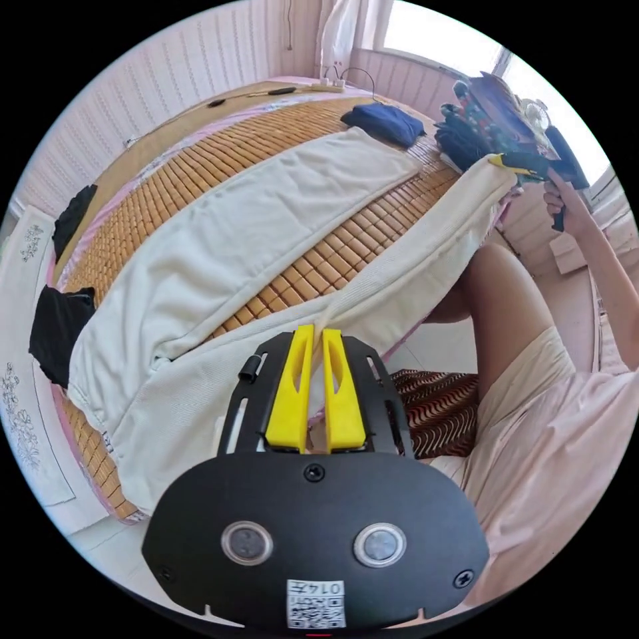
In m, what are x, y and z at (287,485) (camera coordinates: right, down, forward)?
(-0.010, 0.046, 0.042)

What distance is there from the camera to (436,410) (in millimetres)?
370

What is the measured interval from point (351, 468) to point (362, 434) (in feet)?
0.056

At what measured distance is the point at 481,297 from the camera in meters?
0.355

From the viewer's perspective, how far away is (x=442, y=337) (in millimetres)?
971

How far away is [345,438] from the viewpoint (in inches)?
2.41

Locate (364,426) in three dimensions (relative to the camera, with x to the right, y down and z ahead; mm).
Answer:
(17, 39, 65)

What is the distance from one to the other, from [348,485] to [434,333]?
3.719ft

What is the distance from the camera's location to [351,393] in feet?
0.256

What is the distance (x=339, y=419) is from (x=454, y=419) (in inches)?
16.07

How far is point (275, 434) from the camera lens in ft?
0.200

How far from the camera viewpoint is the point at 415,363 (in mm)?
909

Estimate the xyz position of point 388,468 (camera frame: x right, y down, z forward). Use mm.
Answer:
(21, 44, 46)

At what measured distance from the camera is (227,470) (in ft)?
0.144

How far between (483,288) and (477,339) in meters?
0.124

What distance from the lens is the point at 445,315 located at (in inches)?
21.84
